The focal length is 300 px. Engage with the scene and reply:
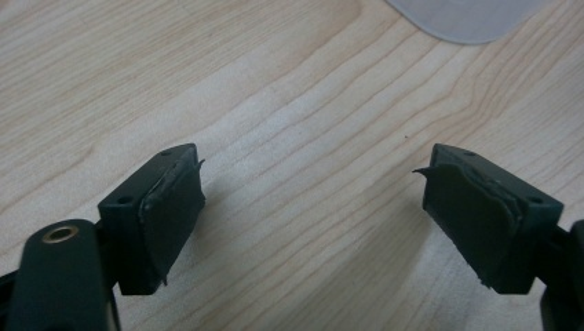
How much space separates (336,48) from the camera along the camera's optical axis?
128mm

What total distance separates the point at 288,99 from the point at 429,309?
8.8 centimetres

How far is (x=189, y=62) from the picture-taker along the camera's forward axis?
0.409ft

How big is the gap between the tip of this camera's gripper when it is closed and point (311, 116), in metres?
0.022

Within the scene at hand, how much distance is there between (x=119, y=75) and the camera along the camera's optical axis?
12.2cm

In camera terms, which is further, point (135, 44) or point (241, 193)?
point (135, 44)

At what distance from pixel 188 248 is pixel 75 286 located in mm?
50

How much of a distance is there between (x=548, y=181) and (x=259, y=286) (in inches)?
4.31

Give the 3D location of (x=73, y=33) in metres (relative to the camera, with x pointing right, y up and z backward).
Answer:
(-0.095, 0.058, -0.129)

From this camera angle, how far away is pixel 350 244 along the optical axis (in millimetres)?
99

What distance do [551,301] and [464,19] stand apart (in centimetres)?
12.2

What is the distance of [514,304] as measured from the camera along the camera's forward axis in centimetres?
9.3

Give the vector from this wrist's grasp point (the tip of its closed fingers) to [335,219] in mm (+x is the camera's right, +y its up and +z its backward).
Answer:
(5, -17, 9)

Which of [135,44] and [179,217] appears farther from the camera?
[135,44]

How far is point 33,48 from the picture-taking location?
12.6cm

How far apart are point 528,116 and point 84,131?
0.566 ft

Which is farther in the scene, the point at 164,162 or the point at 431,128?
the point at 431,128

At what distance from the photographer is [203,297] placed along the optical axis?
9.3 centimetres

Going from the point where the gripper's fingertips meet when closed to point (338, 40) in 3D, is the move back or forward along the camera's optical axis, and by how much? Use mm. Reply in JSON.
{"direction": "forward", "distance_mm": 18}

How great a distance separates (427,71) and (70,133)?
0.144 m

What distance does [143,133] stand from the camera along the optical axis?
11.3cm

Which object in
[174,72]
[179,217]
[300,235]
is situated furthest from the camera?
[174,72]

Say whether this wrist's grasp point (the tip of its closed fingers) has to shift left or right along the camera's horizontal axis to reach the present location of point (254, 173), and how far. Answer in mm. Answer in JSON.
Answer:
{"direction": "left", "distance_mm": 24}

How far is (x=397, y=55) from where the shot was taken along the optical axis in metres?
0.127

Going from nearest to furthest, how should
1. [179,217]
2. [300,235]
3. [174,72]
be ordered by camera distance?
[179,217] < [300,235] < [174,72]

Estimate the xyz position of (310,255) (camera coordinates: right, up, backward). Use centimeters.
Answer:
(0.6, -3.0, -9.8)

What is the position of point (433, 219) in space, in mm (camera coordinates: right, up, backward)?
(47, -18, -100)
